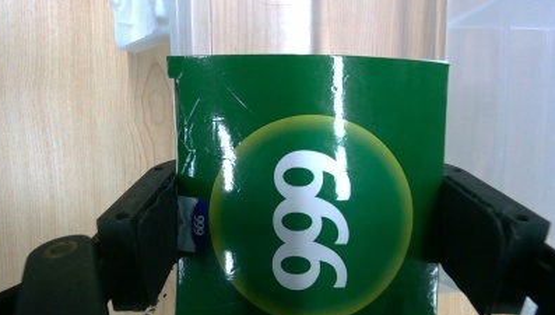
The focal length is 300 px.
Tell me the distance between the camera and the yellow-rimmed circle at (308, 192).
Along the camera's viewing axis, the yellow-rimmed circle at (308, 192) is 7.5 centimeters out.
Of the two, pixel (519, 119) and pixel (408, 172), which is closest to the camera?
The nearer to the camera, of pixel (519, 119) and pixel (408, 172), is pixel (408, 172).
Is it pixel (229, 188) or pixel (102, 129) that's farther from the camera?
Looking at pixel (229, 188) and pixel (102, 129), the one further back is pixel (102, 129).
depth check: pixel (255, 122) vs pixel (161, 86), which is farther
Of the pair pixel (255, 122) and pixel (161, 86), the one farther out is pixel (161, 86).
